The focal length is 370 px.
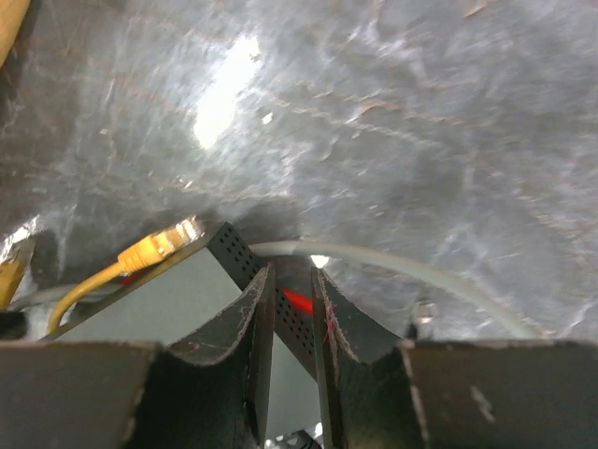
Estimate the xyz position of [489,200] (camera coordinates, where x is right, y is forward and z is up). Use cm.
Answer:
(8.2, 15.5, 1.1)

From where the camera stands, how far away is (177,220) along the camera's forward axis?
7.32 inches

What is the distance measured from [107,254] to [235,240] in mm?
89

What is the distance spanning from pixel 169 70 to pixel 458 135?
127 millimetres

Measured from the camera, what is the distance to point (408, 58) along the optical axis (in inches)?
5.60

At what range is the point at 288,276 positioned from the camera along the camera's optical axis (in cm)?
18.5

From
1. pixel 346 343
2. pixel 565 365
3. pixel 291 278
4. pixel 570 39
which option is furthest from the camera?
pixel 291 278

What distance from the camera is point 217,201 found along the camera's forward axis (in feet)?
0.58

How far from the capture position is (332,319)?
96 millimetres

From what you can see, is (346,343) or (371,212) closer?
(346,343)

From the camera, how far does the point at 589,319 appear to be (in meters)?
0.16

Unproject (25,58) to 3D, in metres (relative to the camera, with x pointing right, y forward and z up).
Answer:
(-0.129, 0.171, 0.079)

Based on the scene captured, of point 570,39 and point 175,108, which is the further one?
point 175,108

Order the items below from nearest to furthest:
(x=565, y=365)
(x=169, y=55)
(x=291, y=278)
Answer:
(x=565, y=365)
(x=169, y=55)
(x=291, y=278)

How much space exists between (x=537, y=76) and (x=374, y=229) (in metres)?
0.09

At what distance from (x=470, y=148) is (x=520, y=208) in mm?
34

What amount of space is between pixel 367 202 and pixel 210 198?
0.07 metres

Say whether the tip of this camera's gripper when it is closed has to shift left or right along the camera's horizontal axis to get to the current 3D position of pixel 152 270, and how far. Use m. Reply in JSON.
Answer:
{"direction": "left", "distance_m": 0.065}

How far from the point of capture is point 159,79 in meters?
0.16

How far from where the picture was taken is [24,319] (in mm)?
231

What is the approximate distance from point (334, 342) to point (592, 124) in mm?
131

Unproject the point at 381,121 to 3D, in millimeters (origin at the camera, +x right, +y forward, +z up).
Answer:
(35, 152, 43)

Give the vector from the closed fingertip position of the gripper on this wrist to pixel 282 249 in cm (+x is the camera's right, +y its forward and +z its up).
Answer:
(-0.5, 3.1, 0.9)

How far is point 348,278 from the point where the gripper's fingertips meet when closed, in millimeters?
41

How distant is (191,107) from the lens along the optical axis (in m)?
0.17

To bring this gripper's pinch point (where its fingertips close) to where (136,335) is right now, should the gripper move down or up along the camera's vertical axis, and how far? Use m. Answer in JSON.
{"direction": "down", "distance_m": 0.029}

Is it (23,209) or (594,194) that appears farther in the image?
(23,209)
